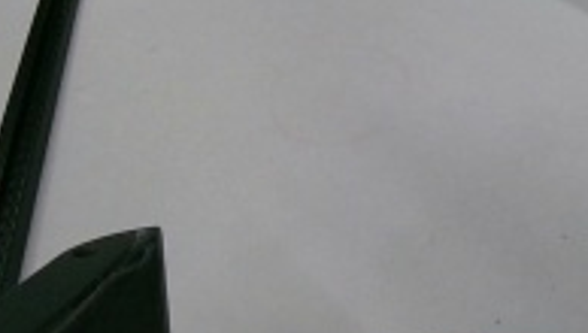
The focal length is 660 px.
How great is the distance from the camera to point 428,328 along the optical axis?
0.13 meters

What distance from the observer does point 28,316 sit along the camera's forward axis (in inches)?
2.75

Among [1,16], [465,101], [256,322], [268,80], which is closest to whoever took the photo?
[256,322]

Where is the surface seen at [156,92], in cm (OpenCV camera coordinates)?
(-3.9, -2.2, 20.6)

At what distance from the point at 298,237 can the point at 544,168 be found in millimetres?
61

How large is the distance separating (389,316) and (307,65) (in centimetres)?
8.7

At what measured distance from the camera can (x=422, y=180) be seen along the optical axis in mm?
158

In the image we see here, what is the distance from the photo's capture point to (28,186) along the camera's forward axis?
189mm

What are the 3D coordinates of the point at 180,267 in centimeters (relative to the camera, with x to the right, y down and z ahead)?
(-2.6, 2.4, 16.0)

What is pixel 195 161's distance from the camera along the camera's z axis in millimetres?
182

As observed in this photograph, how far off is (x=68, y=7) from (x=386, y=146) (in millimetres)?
134

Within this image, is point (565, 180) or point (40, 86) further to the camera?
point (40, 86)

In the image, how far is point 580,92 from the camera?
6.41 inches

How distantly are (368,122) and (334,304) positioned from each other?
5.4cm

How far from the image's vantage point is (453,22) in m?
0.19

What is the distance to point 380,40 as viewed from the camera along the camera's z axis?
0.20m

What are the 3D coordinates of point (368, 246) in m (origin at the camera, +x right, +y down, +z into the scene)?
(0.017, 0.018, 0.149)

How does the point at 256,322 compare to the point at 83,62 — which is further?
the point at 83,62

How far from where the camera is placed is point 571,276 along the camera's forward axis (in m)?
0.13

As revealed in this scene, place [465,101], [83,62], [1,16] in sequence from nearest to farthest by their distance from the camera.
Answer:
[465,101], [83,62], [1,16]

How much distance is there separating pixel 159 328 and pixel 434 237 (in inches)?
2.98

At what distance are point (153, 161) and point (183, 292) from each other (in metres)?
0.04

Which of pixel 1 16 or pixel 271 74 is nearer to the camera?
pixel 271 74
